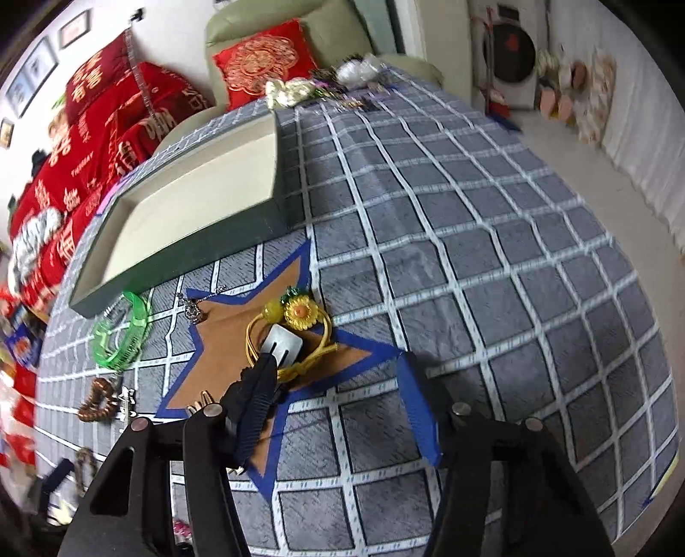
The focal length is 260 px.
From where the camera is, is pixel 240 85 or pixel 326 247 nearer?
pixel 326 247

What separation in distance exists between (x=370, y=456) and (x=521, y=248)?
0.500ft

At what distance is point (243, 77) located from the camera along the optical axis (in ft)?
2.445

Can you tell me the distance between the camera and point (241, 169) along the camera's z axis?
0.848 feet

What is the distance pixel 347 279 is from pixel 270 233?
69 millimetres

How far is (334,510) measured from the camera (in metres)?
0.094

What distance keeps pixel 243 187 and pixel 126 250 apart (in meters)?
0.178

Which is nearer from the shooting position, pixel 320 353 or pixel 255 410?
pixel 255 410

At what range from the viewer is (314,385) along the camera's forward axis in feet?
0.425

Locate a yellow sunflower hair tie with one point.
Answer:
[296,326]

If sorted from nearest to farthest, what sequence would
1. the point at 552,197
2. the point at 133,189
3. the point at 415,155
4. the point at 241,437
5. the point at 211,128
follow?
the point at 241,437 < the point at 552,197 < the point at 415,155 < the point at 133,189 < the point at 211,128

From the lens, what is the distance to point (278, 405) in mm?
128

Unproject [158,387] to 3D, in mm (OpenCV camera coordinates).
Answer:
(-127, 68, 149)

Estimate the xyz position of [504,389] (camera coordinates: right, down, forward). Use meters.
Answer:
(0.083, 0.047, 0.104)

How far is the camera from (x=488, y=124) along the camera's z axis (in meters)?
0.217

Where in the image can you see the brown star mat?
(240, 339)

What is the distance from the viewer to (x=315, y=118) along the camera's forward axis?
0.292m

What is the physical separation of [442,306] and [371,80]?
0.393 metres

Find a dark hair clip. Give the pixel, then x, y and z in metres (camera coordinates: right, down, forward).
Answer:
[240, 393], at (-0.033, 0.035, 0.083)

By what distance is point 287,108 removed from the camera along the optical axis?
34.1 centimetres
